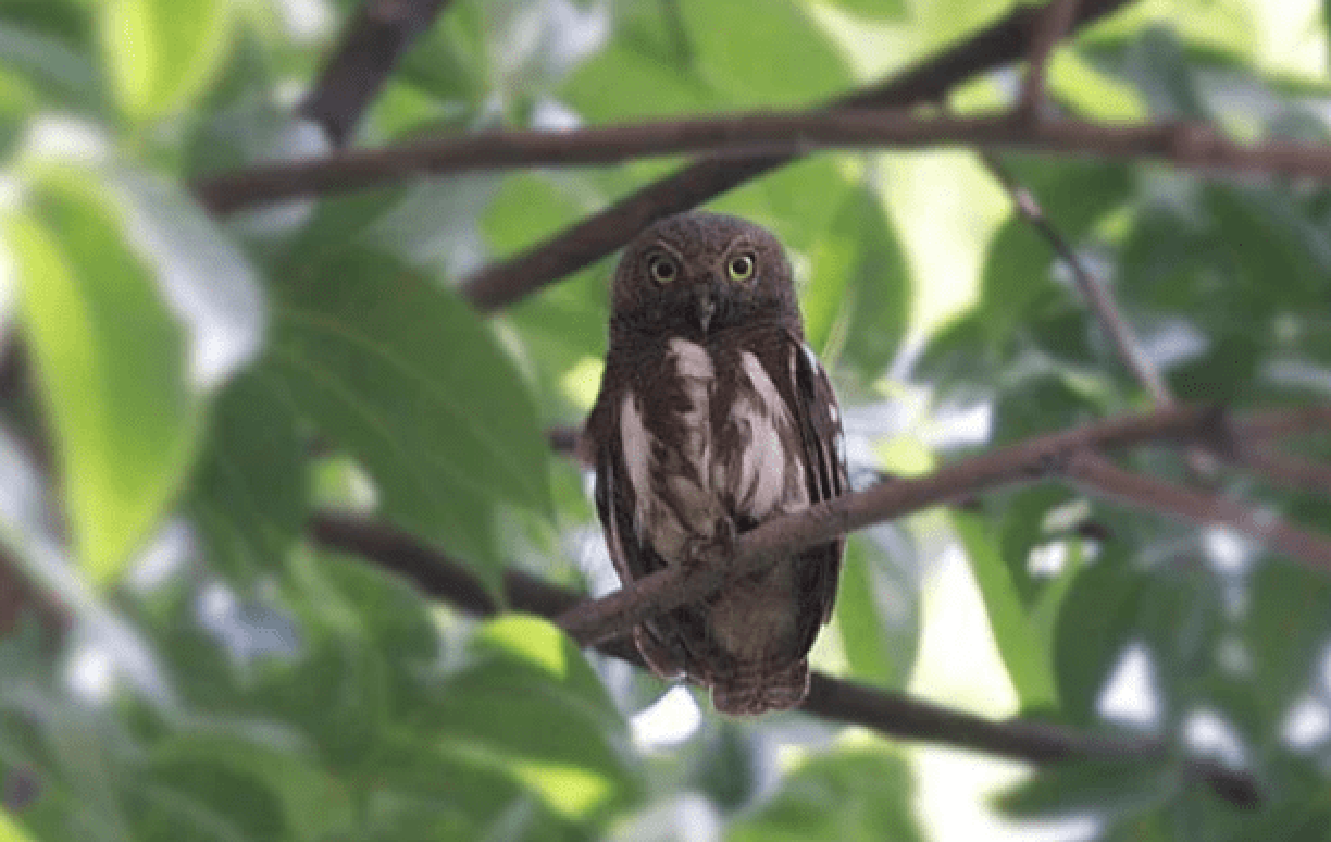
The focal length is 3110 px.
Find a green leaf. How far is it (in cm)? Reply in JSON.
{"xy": [412, 394], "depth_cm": 113.5}
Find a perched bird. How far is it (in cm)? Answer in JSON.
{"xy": [716, 453], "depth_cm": 99.9}
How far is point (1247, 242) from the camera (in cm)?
166.6
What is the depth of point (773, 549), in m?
0.866
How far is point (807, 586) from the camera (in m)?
0.884
